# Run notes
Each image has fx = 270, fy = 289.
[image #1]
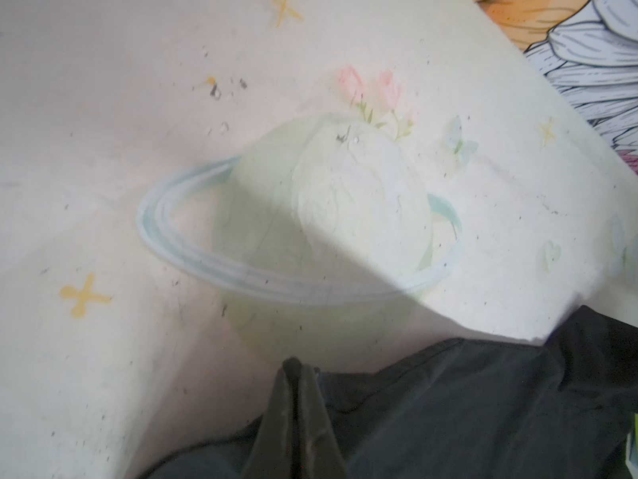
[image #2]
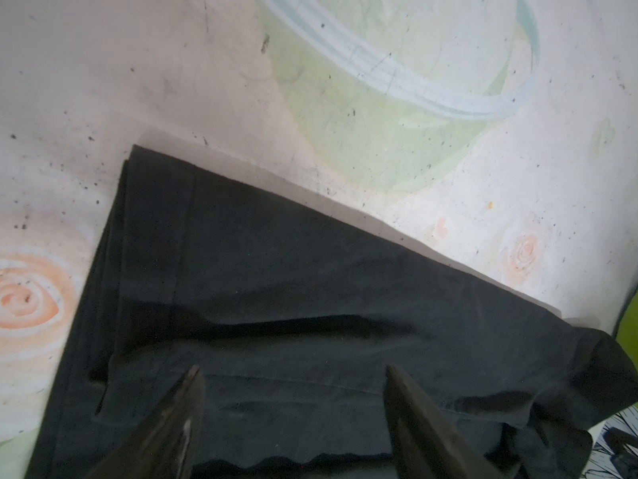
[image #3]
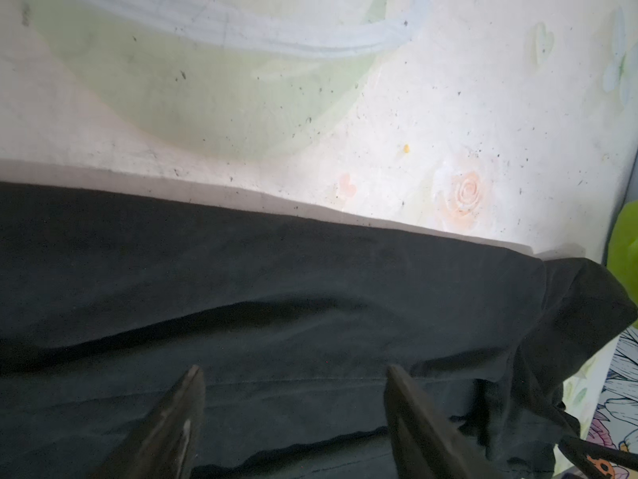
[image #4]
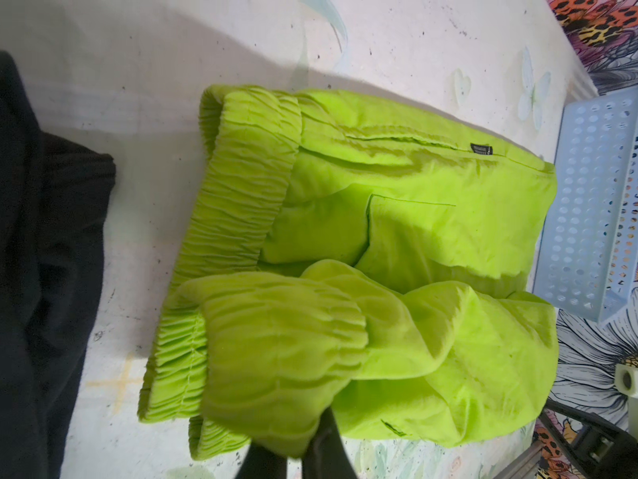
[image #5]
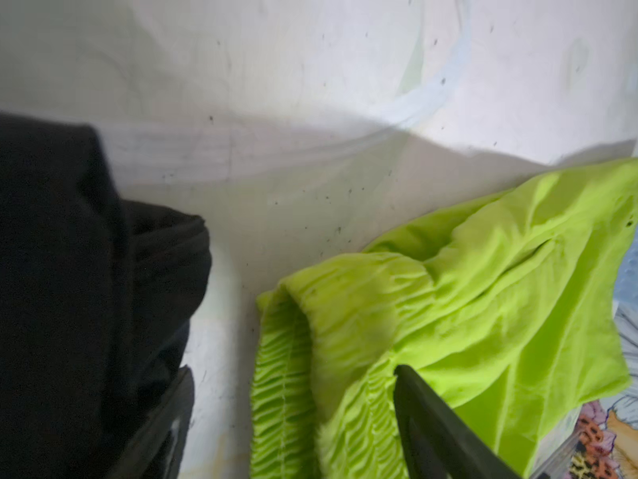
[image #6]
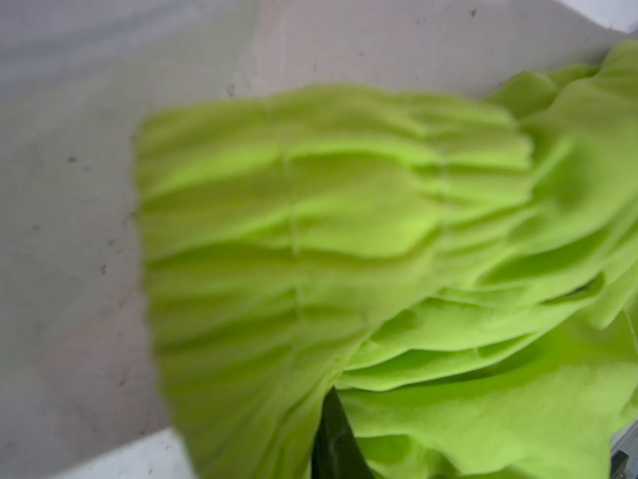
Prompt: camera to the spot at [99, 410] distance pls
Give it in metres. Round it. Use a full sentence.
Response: The distance from the camera to the spot at [99, 410] is 0.07 metres.

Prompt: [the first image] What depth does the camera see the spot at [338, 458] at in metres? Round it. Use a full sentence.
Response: The range from the camera to the spot at [338, 458] is 0.06 metres.

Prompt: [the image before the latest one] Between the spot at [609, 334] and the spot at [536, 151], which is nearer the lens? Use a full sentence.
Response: Comparing the spot at [536, 151] and the spot at [609, 334], the smaller distance from the camera belongs to the spot at [536, 151].

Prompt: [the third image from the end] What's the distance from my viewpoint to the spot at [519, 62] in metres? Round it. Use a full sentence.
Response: The spot at [519, 62] appears at a camera distance of 0.36 metres.

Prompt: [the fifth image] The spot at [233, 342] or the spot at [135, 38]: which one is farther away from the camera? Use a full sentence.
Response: Looking at the spot at [233, 342] and the spot at [135, 38], the one further back is the spot at [233, 342].

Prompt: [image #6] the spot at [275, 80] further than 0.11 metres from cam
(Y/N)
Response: N.

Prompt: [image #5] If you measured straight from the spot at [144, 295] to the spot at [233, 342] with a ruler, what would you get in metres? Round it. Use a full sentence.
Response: The real-world distance between the spot at [144, 295] and the spot at [233, 342] is approximately 0.05 metres.

